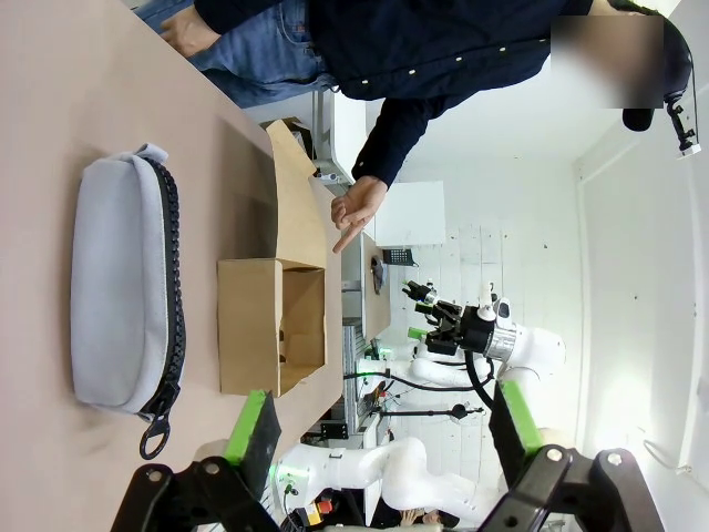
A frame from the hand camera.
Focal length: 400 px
Now find how far the spot at (425, 253) is from the box at (278, 321). Give it in cm.
298.4 cm
Compare the spot at (425, 253) with the spot at (669, 236): which one is closer to the camera?
The spot at (669, 236)
Given 76 cm, is the box at (278, 321) nearer the camera than that?
Yes
